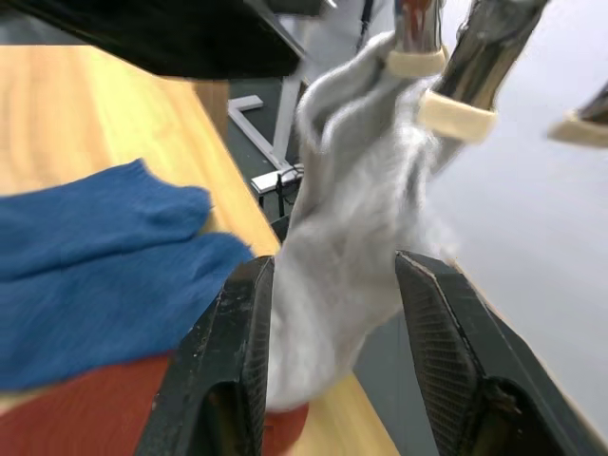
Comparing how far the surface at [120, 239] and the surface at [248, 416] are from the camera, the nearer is the surface at [248, 416].
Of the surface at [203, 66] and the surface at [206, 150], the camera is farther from the surface at [206, 150].
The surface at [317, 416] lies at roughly 22 cm from the camera.
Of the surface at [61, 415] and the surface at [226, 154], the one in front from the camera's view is the surface at [61, 415].
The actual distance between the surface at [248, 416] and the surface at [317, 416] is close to 18 cm.
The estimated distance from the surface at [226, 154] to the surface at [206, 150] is 2 cm.
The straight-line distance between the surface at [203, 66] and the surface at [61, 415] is 19 cm.
